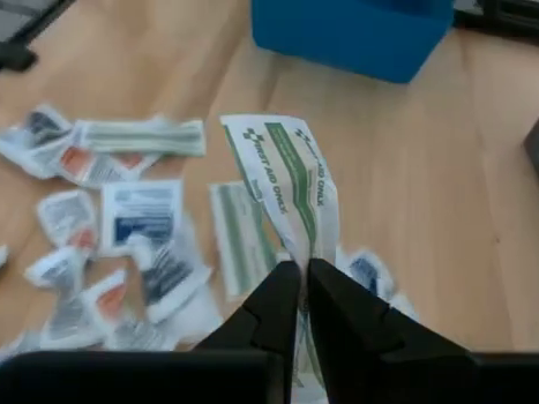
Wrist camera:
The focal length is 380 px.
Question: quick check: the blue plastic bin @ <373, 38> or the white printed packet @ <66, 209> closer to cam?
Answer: white printed packet

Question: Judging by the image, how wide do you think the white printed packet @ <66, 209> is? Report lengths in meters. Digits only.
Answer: 0.032

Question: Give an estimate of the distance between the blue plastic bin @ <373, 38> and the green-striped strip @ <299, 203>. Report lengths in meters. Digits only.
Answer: 0.284

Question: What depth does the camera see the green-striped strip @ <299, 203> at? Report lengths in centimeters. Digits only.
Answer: 11.1

